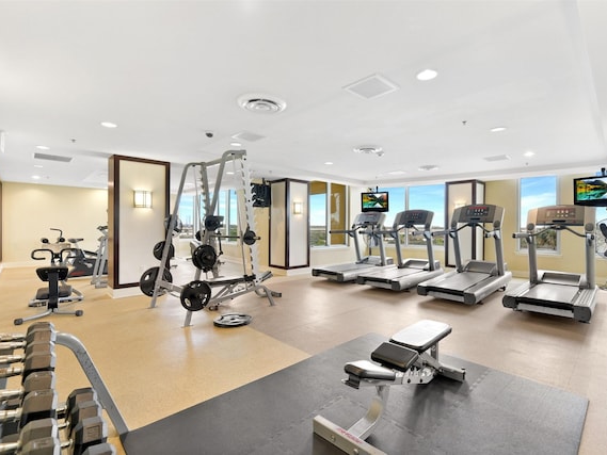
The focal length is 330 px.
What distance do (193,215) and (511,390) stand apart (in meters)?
13.0

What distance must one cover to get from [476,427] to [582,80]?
3248 millimetres

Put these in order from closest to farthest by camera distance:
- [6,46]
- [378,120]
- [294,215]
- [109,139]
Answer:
1. [6,46]
2. [378,120]
3. [109,139]
4. [294,215]

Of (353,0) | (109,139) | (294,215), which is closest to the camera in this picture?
(353,0)

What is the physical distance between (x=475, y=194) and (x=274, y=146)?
231 inches

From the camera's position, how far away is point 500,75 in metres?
2.93

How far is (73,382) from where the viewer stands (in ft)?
9.45

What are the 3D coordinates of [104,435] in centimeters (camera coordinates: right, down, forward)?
(-52, 55, 88)

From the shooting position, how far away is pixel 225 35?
239cm

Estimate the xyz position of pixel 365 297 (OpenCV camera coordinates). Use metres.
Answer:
(1.16, 1.31, 6.05)

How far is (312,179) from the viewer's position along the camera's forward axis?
904 centimetres

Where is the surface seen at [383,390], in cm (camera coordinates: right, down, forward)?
(51, 104, 206)

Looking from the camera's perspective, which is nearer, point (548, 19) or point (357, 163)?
point (548, 19)

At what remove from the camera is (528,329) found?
409cm

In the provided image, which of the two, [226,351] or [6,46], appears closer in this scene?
[6,46]

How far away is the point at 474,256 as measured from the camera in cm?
862

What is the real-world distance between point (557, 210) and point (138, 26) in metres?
6.41

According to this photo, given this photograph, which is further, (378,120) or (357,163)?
(357,163)

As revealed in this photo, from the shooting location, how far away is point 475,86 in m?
3.17

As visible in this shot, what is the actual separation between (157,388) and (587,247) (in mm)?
6292

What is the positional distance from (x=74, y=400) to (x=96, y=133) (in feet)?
15.9

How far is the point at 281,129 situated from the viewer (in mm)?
4711

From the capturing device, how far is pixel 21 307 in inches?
215
